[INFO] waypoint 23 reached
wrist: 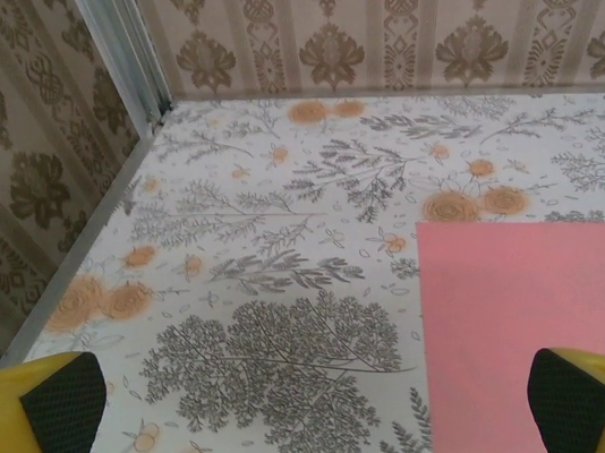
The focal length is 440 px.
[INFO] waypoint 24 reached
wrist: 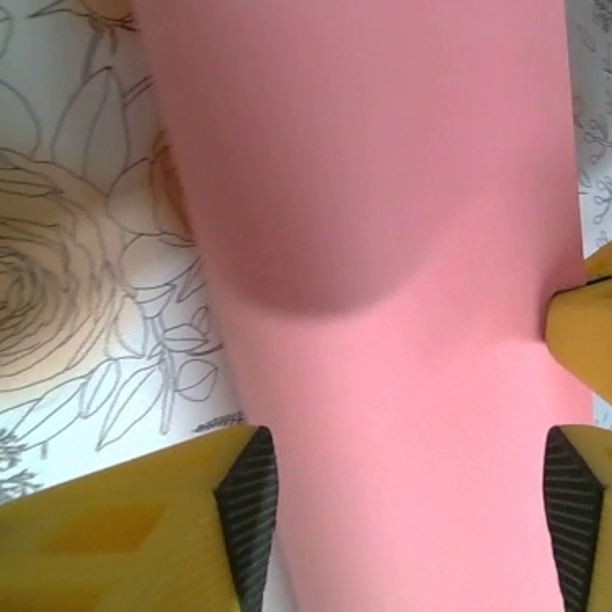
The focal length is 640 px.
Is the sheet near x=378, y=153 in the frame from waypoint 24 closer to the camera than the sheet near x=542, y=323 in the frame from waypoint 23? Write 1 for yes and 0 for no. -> 1
